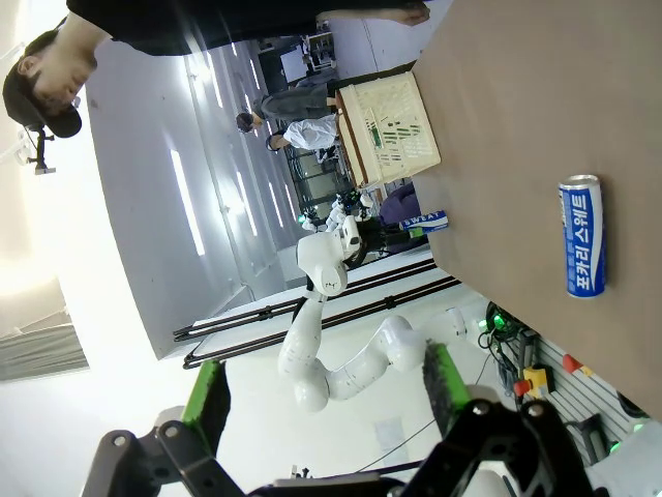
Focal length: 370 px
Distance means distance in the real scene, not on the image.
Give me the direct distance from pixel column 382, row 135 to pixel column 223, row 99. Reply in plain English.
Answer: Around 5.10m, point to point.
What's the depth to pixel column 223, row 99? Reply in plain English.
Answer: The camera is 5.20m from pixel column 223, row 99.
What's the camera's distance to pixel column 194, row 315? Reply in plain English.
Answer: It's 3.05m away.
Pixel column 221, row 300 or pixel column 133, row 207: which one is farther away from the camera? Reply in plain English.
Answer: Farther: pixel column 221, row 300
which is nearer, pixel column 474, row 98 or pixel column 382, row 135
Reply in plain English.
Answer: Pixel column 474, row 98 is nearer the lens.
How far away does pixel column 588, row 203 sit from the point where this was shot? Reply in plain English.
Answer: Around 0.33m.
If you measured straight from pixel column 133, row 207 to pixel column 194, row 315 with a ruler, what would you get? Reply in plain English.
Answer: I get 1.07m.
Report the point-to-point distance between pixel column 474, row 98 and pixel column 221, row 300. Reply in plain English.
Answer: roughly 3.38m
